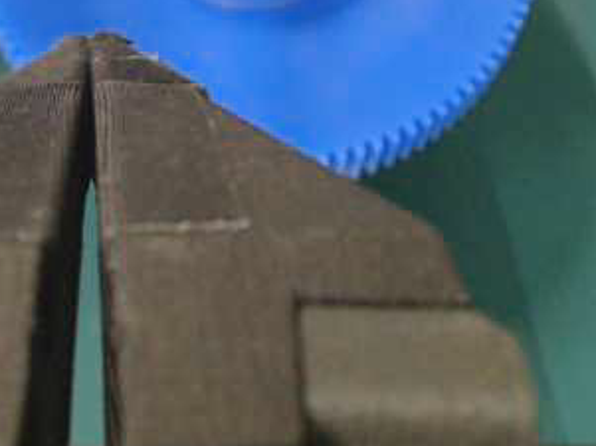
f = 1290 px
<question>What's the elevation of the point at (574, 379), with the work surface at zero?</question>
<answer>About 0mm</answer>
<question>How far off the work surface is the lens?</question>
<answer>About 343mm</answer>
